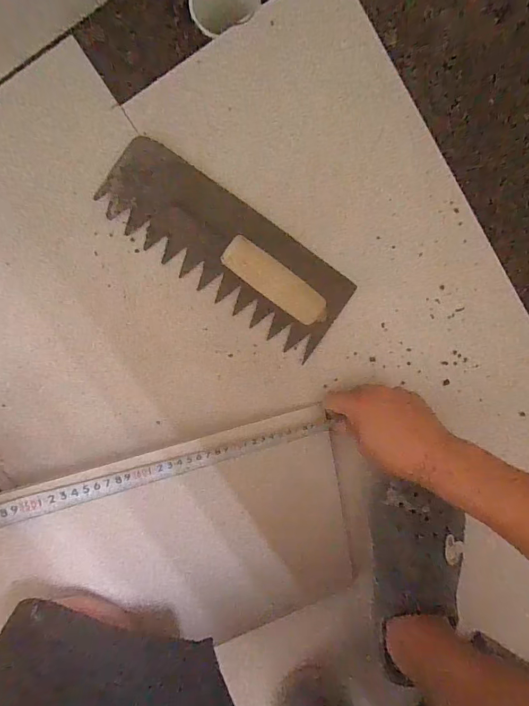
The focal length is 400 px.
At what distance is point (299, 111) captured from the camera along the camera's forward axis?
42.1cm

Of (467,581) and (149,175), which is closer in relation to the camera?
(149,175)

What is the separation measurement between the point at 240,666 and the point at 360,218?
23.15 inches

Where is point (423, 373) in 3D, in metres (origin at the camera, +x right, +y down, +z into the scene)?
(0.183, 0.024, 0.461)

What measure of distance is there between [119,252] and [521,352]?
464 millimetres

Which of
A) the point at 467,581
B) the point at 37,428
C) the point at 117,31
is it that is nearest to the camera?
the point at 117,31

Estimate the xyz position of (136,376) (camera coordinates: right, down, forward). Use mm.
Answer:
(-146, 27, 457)

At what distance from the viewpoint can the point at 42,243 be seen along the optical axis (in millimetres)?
428

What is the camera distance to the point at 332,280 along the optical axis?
0.441 meters

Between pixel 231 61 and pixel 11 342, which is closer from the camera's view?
pixel 231 61

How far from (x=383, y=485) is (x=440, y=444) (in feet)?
0.402

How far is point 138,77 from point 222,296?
23.5cm

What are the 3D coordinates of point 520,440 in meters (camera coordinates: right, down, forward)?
(0.306, 0.105, 0.478)

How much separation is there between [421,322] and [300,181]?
0.204 m

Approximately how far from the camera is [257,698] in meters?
0.517

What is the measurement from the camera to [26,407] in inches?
18.00

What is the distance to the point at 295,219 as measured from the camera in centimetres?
43.5

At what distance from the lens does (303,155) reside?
42.8 cm

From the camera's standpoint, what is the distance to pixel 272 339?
1.471ft

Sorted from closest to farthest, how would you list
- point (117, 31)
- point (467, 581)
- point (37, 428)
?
1. point (117, 31)
2. point (37, 428)
3. point (467, 581)

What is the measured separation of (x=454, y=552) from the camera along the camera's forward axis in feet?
1.451

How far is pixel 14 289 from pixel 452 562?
56.9 centimetres
